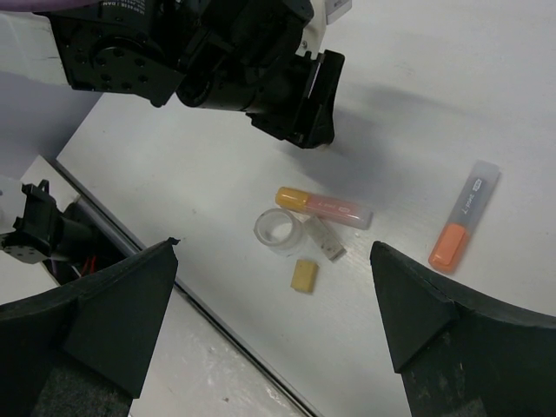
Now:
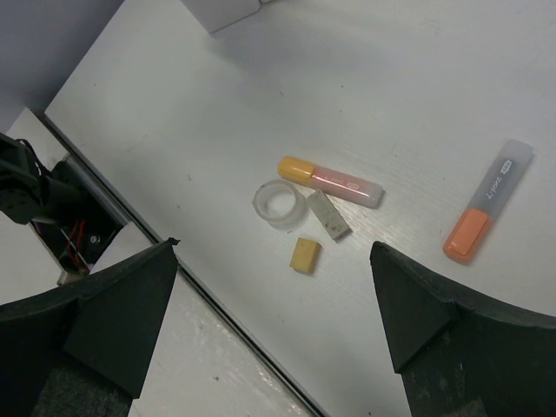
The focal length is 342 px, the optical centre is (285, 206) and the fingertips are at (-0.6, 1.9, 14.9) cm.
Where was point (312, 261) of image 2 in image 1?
[311, 281]
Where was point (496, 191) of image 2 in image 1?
[470, 207]
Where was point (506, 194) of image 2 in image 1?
[479, 208]
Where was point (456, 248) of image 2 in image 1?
[440, 259]
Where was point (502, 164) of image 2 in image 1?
[474, 183]
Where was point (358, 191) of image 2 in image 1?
[349, 214]
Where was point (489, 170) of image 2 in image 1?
[463, 189]
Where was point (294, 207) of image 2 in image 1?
[292, 232]
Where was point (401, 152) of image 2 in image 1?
[385, 179]
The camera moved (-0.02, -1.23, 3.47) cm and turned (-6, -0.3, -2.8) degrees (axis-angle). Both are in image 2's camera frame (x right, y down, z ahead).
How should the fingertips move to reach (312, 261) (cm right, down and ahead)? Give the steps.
Same point in image 1: (311, 281)
Lens distortion: small
Corrected for the turn = (311, 281) rotated by (6, 0.3, 2.8) degrees = (310, 245)
Disparity in y = 245 - 261 = -16 px
Pixels from centre = 245 - 206 = 39 px
Depth = (focal length · move down - pixels from centre · move ahead) / disparity = (342 · (-1.23) - 39 · 3.47) / (-16) = (-420.66 - 135.33) / (-16) = -555.99 / (-16) = 34.7 cm
Right of the camera = (x - centre x) · depth / focal length = (312 - 285) · 34.7 / 342 = 2.7 cm
Down from the camera = (y - centre y) · depth / focal length = (261 - 206) · 34.7 / 342 = 5.6 cm
Offset = (right, down, depth) - fingertips = (2.7, 5.6, 34.7) - (-0.6, 1.9, 14.9) = (3.3, 3.7, 19.8) cm
Between the fingers? no
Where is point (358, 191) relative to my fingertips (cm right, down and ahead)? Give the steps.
Same point in image 1: (349, 214)
Lens distortion: small
Corrected for the turn = (349, 214) rotated by (6, 0.3, 2.8) degrees = (351, 181)
Disparity in y = 181 - 191 = -10 px
Pixels from centre = 181 - 206 = -25 px
Depth = (focal length · move down - pixels from centre · move ahead) / disparity = (342 · (-1.23) - (-25) · 3.47) / (-10) = (-420.66 - (-86.75)) / (-10) = -333.91 / (-10) = 33.4 cm
Right of the camera = (x - centre x) · depth / focal length = (358 - 285) · 33.4 / 342 = 7.1 cm
Down from the camera = (y - centre y) · depth / focal length = (191 - 206) · 33.4 / 342 = -1.5 cm
Offset = (right, down, depth) - fingertips = (7.1, -1.5, 33.4) - (-0.6, 1.9, 14.9) = (7.7, -3.4, 18.5) cm
Between the fingers? no
